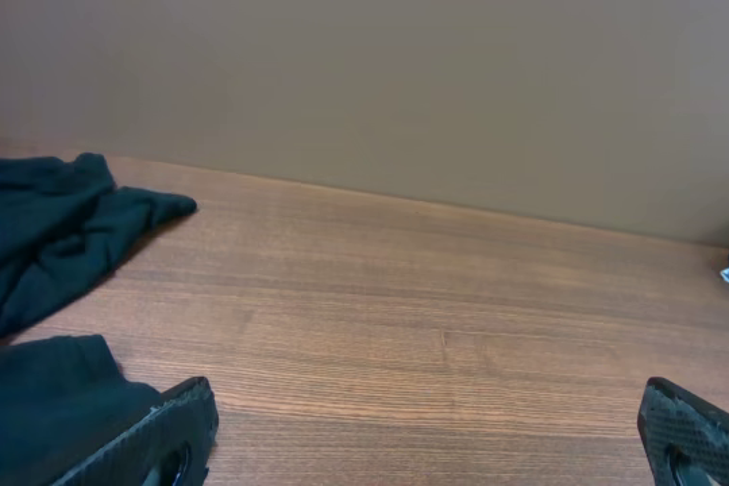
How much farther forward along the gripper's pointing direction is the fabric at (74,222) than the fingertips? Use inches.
11 in.
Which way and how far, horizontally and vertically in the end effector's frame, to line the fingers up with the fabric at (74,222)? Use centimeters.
Left by 32 cm / down by 8 cm.
